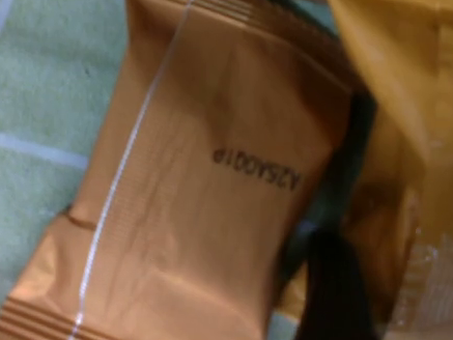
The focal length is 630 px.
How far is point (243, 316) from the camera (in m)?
0.118
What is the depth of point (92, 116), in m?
0.139
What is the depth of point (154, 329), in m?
0.122
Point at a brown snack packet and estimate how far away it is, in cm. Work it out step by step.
Pixel: (223, 130)
Endpoints: (93, 157), (287, 234)
Span in the image = sqrt((287 - 93)^2 + (234 - 157)^2) = 209 px
True span: about 4.0 cm
Distance from the camera = focal length * true span / span in the image = 630 * 4.0 / 209 = 12.1 cm
